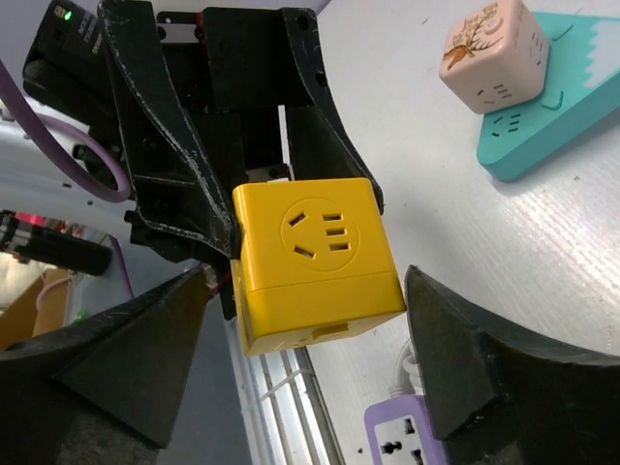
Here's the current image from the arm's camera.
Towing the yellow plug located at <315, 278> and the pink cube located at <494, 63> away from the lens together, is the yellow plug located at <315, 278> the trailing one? Yes.
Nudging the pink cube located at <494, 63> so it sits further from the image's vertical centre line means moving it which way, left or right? Right.
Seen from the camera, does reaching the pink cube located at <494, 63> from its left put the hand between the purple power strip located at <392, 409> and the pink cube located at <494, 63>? Yes.
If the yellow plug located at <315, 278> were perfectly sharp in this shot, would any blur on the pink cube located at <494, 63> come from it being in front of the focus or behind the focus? Behind the focus.
